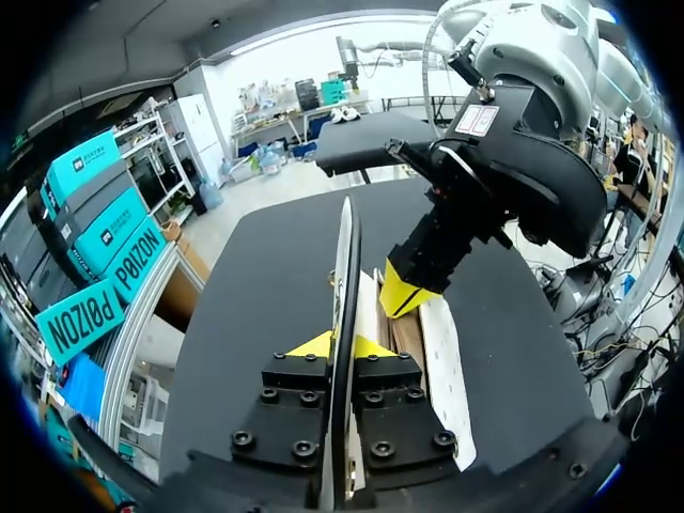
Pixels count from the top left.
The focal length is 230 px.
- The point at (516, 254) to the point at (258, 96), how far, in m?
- 4.902 metres
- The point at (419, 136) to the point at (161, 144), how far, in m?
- 3.621 metres
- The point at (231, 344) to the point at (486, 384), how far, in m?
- 0.415 metres
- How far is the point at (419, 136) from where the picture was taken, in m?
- 0.989 metres
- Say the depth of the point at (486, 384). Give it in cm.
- 21.9 centimetres
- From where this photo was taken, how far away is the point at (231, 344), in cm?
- 35.3 centimetres
